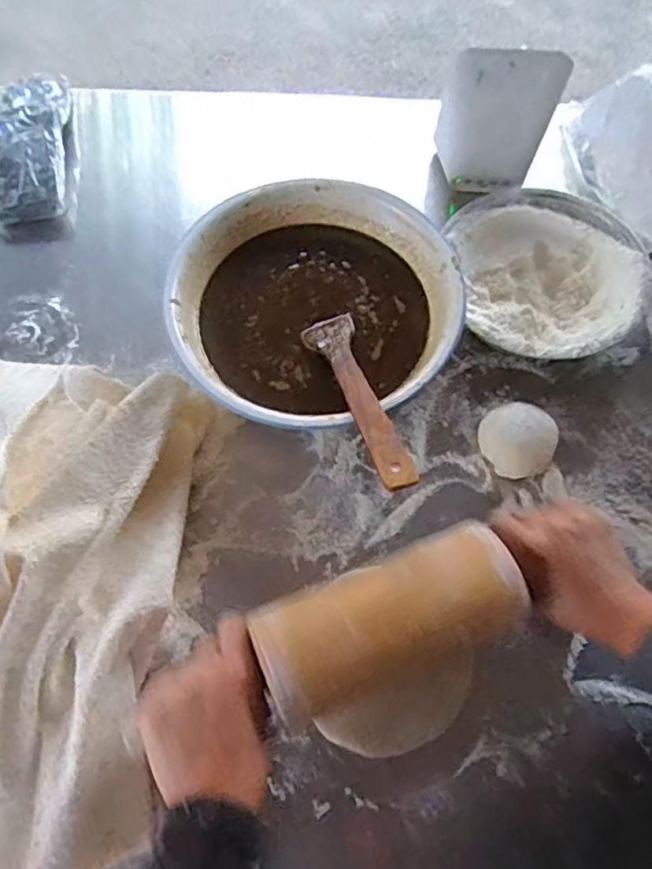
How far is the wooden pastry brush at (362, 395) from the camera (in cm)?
49.0
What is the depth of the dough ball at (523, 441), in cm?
52.9
